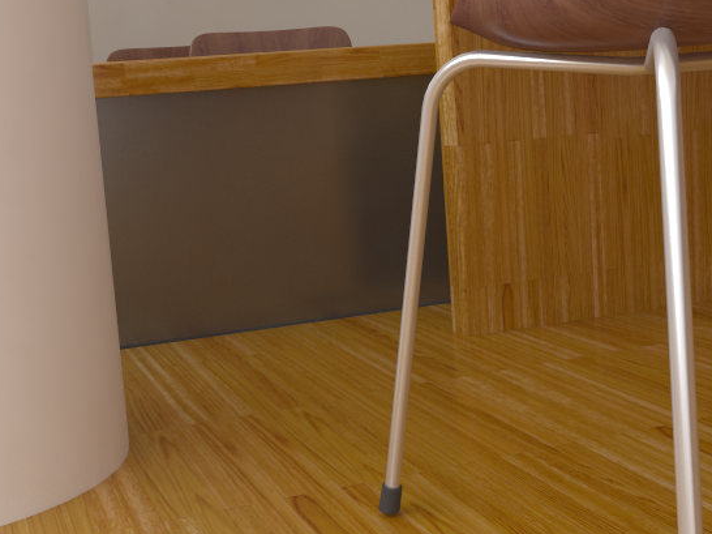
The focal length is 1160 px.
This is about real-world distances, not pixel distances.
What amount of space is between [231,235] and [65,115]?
0.69 m

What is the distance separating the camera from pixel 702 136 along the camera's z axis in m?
1.69

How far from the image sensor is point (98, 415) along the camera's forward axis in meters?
1.09

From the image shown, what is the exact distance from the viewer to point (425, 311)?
1.79m

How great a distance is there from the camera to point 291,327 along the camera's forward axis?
174 cm

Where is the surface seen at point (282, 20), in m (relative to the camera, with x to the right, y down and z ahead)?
(-0.82, -2.75, 12.84)

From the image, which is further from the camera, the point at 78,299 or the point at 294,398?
the point at 294,398

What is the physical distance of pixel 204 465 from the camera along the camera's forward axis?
1.12m

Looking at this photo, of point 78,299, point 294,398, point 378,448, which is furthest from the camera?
point 294,398

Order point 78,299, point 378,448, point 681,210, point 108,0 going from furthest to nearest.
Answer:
point 108,0 → point 378,448 → point 78,299 → point 681,210

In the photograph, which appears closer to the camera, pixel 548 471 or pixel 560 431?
pixel 548 471

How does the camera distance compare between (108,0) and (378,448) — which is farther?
(108,0)

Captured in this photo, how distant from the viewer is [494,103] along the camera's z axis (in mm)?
1564

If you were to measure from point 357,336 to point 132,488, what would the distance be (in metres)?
0.63

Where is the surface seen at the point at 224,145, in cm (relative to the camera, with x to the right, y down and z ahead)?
(-19, -18, 170)

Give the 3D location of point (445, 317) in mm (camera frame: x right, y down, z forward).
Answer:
(133, 76, 1729)

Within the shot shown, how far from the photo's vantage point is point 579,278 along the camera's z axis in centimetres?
164

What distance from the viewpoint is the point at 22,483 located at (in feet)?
3.30

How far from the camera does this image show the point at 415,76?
1.79 meters

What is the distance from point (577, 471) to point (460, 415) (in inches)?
8.4

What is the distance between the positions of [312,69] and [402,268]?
0.34 m

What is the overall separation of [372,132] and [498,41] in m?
0.96

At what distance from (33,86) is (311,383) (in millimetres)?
550
